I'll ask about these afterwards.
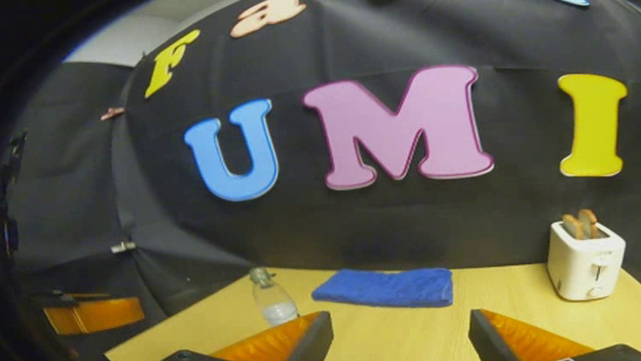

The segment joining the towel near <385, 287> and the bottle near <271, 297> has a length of 318 millimeters.
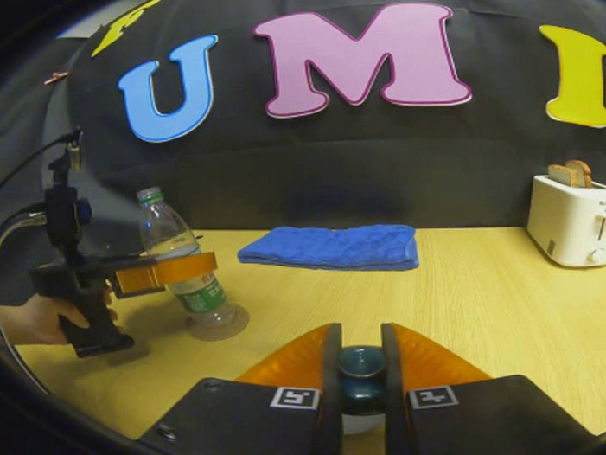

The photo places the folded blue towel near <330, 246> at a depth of 512 millimeters.
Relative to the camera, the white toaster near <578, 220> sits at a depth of 262 millimeters.
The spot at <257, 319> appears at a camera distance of 354 millimeters.
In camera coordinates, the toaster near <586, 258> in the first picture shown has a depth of 286 millimeters.
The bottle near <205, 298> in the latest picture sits 307 millimeters from the camera.
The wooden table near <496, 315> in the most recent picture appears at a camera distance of 265 millimeters.
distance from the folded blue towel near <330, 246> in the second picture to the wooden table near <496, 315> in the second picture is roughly 320 millimeters
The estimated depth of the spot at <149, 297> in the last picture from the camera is 438 millimeters.
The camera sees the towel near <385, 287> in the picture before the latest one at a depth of 581 millimeters.
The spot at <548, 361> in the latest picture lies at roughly 166 millimeters from the camera.
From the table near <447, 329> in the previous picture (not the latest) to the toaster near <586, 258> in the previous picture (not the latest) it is 313 millimeters.
